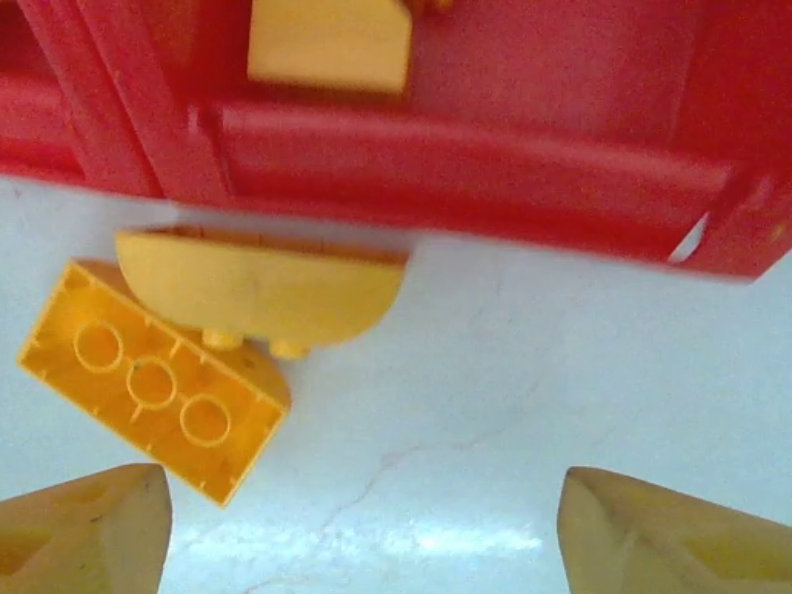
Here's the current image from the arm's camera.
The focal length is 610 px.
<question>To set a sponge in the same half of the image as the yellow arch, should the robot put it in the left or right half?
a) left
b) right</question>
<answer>a)</answer>
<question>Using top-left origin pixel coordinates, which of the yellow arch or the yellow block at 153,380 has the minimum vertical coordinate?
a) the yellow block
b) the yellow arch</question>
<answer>b)</answer>
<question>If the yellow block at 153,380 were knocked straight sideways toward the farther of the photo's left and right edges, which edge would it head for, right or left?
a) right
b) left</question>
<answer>a)</answer>
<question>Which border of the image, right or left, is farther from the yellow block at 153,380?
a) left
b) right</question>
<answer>b)</answer>
